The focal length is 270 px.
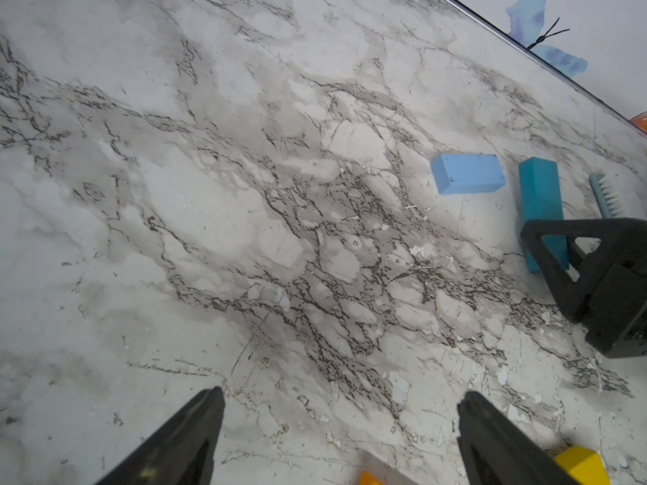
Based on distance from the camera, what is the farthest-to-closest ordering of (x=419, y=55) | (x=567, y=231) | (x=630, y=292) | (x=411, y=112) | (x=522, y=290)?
(x=419, y=55) → (x=411, y=112) → (x=522, y=290) → (x=567, y=231) → (x=630, y=292)

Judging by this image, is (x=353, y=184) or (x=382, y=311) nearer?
(x=382, y=311)

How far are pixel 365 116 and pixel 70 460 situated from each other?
26.8 cm

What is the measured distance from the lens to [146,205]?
171 millimetres

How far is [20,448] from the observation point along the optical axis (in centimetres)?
12.6

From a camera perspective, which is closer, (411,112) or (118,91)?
(118,91)

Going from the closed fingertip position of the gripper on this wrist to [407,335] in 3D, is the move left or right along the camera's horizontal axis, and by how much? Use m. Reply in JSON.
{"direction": "right", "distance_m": 0.052}

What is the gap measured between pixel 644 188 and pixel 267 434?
1.512 feet

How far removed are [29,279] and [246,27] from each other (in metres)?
0.225

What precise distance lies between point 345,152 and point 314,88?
2.40 inches

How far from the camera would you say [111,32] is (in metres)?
0.205

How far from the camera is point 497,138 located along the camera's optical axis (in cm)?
26.7

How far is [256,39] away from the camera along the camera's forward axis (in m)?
0.235

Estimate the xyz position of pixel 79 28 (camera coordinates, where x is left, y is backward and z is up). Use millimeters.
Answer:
(169, -201, 140)

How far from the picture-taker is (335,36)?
260 mm

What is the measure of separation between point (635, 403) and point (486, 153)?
228 mm

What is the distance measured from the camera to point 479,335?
19.2cm

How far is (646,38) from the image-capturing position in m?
0.307

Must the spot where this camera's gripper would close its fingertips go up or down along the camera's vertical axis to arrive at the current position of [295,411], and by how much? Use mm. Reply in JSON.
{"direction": "down", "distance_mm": 37}

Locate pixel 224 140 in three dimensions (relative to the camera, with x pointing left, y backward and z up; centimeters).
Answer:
(6.9, -19.7, 6.7)

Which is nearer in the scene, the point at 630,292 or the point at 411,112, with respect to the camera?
the point at 630,292

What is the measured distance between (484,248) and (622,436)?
165 millimetres

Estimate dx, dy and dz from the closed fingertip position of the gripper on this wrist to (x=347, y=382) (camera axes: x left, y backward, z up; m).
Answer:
(-0.010, -0.069, -0.027)

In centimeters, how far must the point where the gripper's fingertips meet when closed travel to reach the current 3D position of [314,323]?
7.7

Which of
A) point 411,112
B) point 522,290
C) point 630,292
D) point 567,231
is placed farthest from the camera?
point 411,112

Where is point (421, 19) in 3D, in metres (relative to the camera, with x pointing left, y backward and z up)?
(-0.110, -0.302, 0.233)

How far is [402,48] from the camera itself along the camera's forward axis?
27.8 centimetres
